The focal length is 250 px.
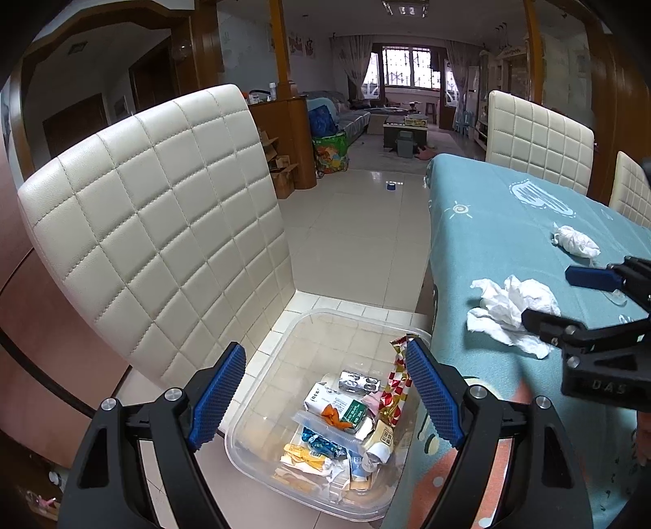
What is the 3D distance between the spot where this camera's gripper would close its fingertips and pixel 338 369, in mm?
357

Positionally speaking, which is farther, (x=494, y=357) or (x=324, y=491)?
(x=324, y=491)

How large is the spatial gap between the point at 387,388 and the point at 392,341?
89 millimetres

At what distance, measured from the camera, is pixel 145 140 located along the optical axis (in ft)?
0.719

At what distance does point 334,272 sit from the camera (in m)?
1.354

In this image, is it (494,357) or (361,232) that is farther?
(361,232)

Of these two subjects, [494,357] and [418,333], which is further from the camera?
[418,333]

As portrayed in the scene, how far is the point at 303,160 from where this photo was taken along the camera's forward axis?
2027 millimetres

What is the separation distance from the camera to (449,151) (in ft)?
9.732

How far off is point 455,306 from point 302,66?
4.560m

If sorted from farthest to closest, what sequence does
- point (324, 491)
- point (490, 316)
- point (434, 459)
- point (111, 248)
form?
point (324, 491), point (111, 248), point (490, 316), point (434, 459)

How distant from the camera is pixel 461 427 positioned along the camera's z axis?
0.059 meters

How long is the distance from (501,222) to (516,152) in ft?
1.487

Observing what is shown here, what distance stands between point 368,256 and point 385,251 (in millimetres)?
113

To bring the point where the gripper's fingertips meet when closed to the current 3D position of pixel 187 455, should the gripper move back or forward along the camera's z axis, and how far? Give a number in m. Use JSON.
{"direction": "back", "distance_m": 0.084}

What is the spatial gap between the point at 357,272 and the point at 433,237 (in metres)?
1.012

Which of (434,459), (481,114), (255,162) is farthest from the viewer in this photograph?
(481,114)

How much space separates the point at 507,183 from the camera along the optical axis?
0.370m

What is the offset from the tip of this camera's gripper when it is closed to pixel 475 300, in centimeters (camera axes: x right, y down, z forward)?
(12.9, -1.4, 5.8)

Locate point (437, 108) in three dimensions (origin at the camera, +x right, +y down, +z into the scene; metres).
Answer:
(2.457, -3.699, 4.180)

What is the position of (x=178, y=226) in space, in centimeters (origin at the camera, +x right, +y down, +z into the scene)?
(-19.9, -6.8, 29.2)

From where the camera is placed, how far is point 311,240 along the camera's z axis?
158.5 centimetres

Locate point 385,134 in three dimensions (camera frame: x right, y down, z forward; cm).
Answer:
(77.3, -184.1, 280.3)

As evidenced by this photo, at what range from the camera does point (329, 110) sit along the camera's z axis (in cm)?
224.8

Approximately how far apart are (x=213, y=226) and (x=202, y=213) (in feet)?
0.098

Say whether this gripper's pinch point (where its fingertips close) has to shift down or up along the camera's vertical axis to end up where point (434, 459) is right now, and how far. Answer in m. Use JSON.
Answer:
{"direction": "down", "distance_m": 0.079}

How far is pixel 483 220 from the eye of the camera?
0.274m
